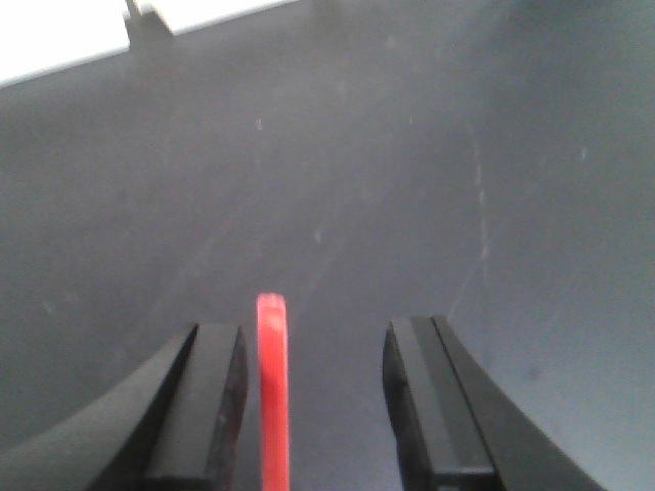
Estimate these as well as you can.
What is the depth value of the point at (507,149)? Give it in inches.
12.3
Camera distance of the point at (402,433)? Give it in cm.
8.9
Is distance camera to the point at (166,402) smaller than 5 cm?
nope
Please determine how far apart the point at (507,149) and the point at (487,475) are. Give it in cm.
27.4
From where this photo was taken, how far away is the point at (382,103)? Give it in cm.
34.4
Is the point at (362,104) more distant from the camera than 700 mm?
nope
